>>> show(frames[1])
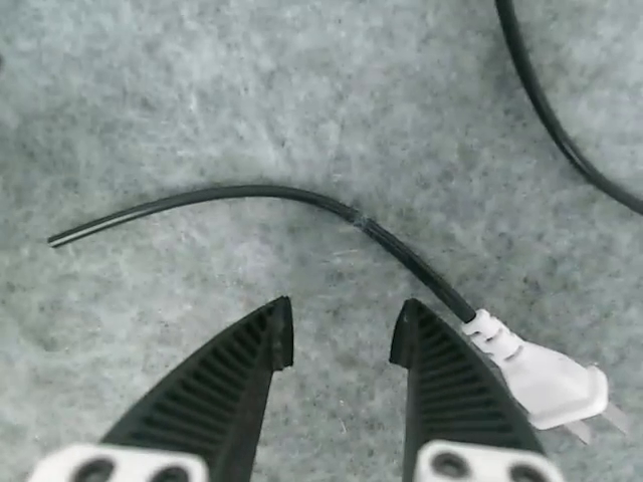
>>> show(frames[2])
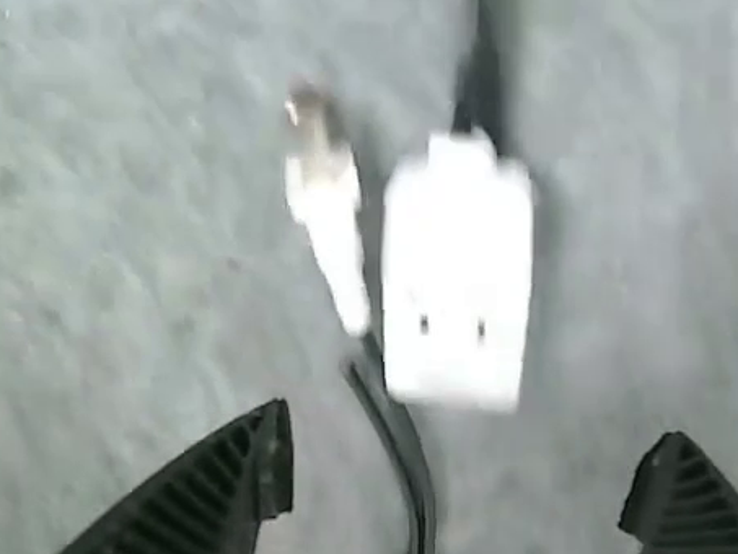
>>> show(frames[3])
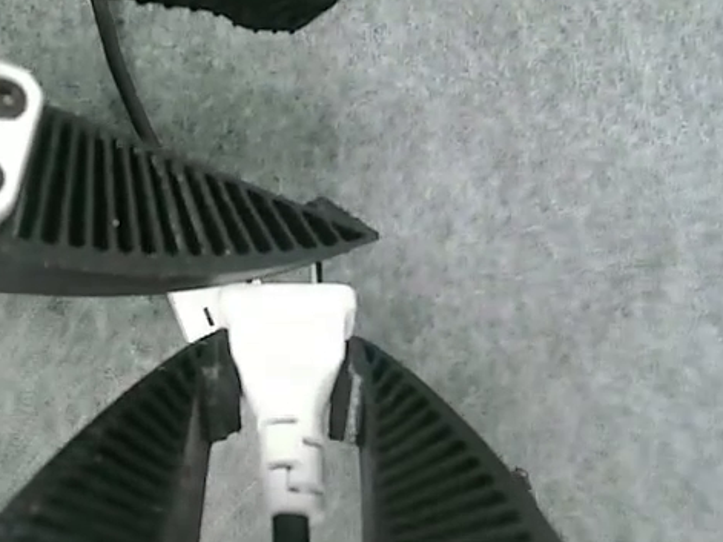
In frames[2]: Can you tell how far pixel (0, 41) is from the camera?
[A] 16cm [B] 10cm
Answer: A
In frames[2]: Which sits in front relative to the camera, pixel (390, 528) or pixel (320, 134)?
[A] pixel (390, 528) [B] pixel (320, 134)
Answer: B
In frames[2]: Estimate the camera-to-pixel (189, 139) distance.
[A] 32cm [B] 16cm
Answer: B
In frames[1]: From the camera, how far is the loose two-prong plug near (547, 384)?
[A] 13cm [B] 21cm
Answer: A
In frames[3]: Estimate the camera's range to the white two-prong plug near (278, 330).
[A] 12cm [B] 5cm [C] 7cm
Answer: A
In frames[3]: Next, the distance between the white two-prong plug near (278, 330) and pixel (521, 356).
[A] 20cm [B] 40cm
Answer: A
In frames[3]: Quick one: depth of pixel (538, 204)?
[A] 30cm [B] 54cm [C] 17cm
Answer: A
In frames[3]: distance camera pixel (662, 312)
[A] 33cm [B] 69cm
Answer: A
